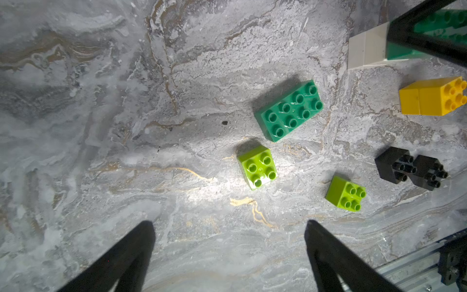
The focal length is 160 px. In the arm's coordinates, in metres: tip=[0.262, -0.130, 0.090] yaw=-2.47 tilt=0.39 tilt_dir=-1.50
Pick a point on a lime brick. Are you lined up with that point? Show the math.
Lime brick: at (346, 194)
Spot straight below the gripper: (213, 180)
Error right in the image ≈ 0.151 m
Error up in the image ≈ -0.023 m
Image right, in the arm's axes = (cos(yaw), sin(yaw)) = (cos(-2.47), sin(-2.47)) = (-0.783, -0.622)
Image up, in the arm's axes = (-sin(yaw), cos(yaw)) = (0.622, -0.783)
Move = error right × image right + error up × image up = 0.151 × (-0.783, -0.622) + (-0.023) × (0.622, -0.783) = (-0.133, -0.076) m
Goal = tip + move = (0.262, -0.130) + (-0.133, -0.076) = (0.129, -0.206) m
Distance to move = √((-0.133)² + (-0.076)²) = 0.153 m
Lined up (within 0.02 m)? 0.153 ≥ 0.02, so no
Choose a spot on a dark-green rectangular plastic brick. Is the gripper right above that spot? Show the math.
Dark-green rectangular plastic brick: at (279, 118)
Spot straight below the gripper: (213, 180)
Error right in the image ≈ 0.062 m
Error up in the image ≈ 0.060 m
Image right, in the arm's axes = (cos(yaw), sin(yaw)) = (cos(-2.47), sin(-2.47)) = (-0.783, -0.622)
Image up, in the arm's axes = (-sin(yaw), cos(yaw)) = (0.622, -0.783)
Move = error right × image right + error up × image up = 0.062 × (-0.783, -0.622) + 0.060 × (0.622, -0.783) = (-0.011, -0.086) m
Goal = tip + move = (0.262, -0.130) + (-0.011, -0.086) = (0.251, -0.216) m
Distance to move = √((-0.011)² + (-0.086)²) = 0.087 m
Lined up (within 0.02 m)? 0.087 ≥ 0.02, so no
